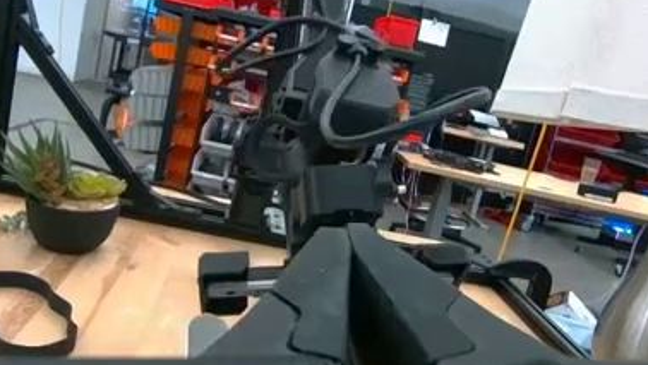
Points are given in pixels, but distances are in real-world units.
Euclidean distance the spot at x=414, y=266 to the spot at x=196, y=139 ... 252 cm.
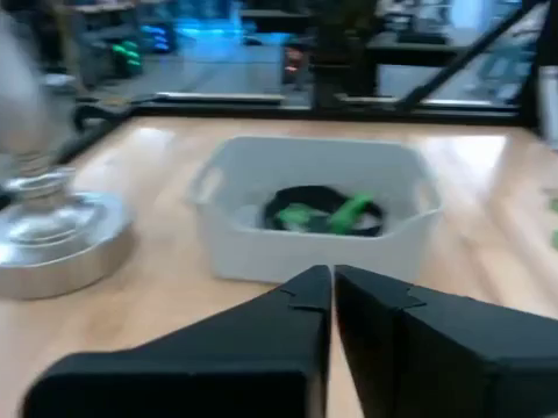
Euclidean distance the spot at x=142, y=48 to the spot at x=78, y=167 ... 402 cm.
